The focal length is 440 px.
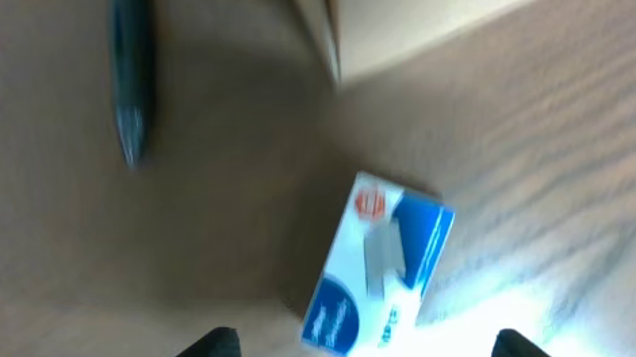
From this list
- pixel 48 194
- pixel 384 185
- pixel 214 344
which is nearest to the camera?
pixel 214 344

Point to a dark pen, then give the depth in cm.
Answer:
(129, 62), 13.8 cm

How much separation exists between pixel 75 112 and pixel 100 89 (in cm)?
1.1

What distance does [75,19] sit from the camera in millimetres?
148

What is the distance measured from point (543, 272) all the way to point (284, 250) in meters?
0.084

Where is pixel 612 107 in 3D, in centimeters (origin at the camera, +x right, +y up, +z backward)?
(9.5, 2.3, -13.4)

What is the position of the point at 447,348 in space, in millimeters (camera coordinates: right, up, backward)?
(42, -55, -136)

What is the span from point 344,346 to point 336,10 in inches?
4.07

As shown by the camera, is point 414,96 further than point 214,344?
Yes

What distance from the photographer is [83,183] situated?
146 millimetres

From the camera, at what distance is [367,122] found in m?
0.140

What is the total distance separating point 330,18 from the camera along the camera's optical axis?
0.465ft

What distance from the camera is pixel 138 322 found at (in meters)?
0.144

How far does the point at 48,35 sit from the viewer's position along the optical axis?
0.148 m

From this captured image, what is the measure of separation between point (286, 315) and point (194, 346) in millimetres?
60

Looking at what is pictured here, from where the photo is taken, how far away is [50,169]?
0.482 ft

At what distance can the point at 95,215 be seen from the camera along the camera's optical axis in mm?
146
